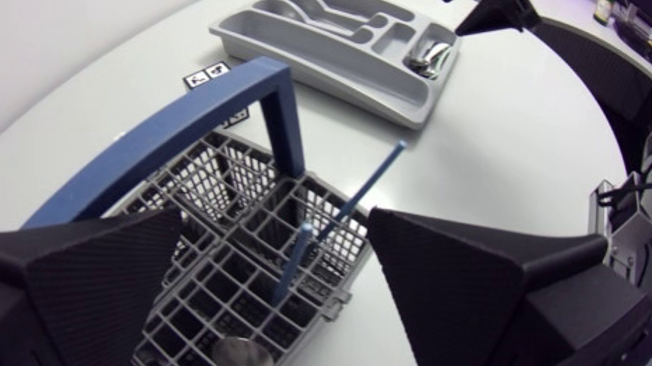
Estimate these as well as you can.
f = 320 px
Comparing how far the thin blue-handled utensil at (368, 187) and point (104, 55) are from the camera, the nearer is the thin blue-handled utensil at (368, 187).
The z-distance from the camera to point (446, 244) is 7.1 cm.
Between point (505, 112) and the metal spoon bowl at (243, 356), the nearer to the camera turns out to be the metal spoon bowl at (243, 356).
